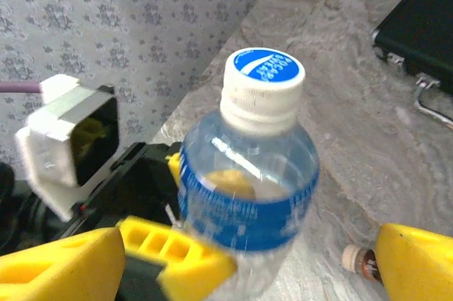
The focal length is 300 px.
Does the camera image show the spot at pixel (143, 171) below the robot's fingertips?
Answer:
No.
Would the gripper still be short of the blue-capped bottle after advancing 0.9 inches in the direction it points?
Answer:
yes
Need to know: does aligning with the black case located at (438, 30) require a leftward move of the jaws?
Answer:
no
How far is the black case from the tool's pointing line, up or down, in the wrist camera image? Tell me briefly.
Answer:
0.8 inches up.
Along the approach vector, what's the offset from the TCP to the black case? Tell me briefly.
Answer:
Roughly 13.3 inches ahead of the tips.
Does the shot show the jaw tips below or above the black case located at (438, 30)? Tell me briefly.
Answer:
In the shot, the jaw tips are below the black case located at (438, 30).
